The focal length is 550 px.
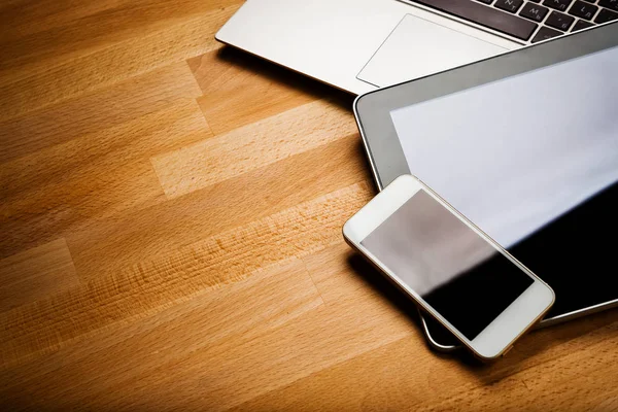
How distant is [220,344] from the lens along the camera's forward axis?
485 mm

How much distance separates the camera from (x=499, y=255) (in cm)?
45

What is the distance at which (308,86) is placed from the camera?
59cm

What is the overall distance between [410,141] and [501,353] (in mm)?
197

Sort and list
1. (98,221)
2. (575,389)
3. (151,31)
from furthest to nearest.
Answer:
1. (151,31)
2. (98,221)
3. (575,389)

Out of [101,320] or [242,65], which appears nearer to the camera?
[101,320]

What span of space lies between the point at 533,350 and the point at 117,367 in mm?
361

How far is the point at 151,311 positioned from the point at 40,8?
1.34ft

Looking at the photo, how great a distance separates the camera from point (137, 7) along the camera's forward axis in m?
0.65

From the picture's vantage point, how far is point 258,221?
527 millimetres

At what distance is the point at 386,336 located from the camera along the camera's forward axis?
478mm

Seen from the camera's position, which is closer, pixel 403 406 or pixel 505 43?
pixel 403 406

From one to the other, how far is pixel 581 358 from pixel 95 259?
0.45 meters

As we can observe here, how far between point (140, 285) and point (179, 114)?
19cm

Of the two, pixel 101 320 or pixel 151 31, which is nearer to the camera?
pixel 101 320

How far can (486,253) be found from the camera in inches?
18.0

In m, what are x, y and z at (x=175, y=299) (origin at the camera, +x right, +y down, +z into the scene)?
(-0.12, 0.09, 0.50)

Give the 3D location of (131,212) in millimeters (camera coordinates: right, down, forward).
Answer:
(-176, 7, 540)

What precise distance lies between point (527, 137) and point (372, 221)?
16 cm

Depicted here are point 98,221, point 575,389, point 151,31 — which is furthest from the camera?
point 151,31

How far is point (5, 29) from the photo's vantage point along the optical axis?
2.12 ft

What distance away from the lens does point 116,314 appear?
19.7 inches

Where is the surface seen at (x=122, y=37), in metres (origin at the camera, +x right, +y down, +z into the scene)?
(-0.22, -0.20, 0.63)
